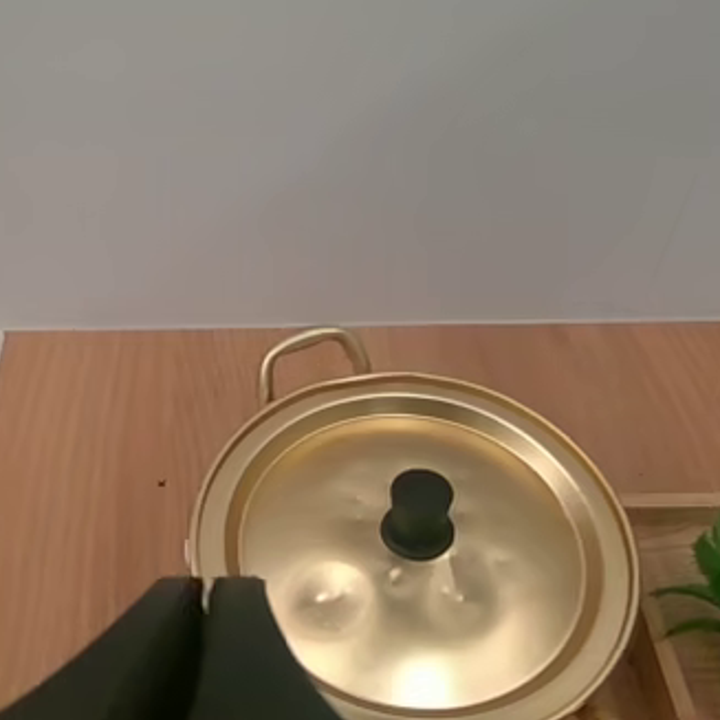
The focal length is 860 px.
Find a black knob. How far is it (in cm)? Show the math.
Position in the image: (417, 514)
Endpoints: (410, 563), (431, 472)
Size in pixels = √((431 - 410)² + (563 - 472)²) = 93 px
Actual size ≈ 3.4 cm
Distance from the camera = focal length · actual size / size in pixels = 860 · 3.4 / 93 = 31.4 cm
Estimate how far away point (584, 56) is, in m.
0.399
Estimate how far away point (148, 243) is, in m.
0.467
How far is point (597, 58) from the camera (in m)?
0.400
